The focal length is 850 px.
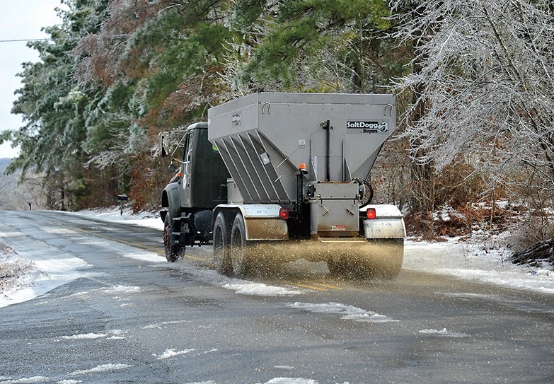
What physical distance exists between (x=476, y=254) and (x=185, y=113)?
63.5ft

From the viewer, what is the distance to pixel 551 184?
1554cm

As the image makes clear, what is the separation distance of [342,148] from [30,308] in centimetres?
551

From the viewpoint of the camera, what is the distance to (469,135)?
1472cm

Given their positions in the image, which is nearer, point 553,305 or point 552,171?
point 553,305

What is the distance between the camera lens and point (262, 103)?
13402 mm

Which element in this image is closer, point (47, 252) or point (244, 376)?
point (244, 376)

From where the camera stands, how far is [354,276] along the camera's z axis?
46.7 ft

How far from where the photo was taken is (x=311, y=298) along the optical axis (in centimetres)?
1136

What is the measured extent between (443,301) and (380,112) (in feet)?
13.9

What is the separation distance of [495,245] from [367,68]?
31.6 ft

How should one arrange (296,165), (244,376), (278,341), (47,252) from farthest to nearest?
(47,252), (296,165), (278,341), (244,376)

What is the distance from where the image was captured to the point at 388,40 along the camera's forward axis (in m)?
24.7

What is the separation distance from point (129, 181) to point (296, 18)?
111 ft

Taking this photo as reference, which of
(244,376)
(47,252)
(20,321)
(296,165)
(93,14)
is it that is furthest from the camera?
(93,14)

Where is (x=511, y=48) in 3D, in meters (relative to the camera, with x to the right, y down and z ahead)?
(3.96, -2.42, 14.24)

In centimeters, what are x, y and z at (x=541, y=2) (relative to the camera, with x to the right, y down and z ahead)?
(520, -373, 1663)

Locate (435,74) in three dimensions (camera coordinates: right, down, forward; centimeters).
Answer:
(279, -207, 1487)

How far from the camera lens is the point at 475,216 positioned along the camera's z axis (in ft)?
68.9

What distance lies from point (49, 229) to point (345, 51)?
15.5 meters

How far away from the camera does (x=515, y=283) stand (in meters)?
12.9

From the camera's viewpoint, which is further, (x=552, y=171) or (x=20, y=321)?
(x=552, y=171)

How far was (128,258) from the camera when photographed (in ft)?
64.9
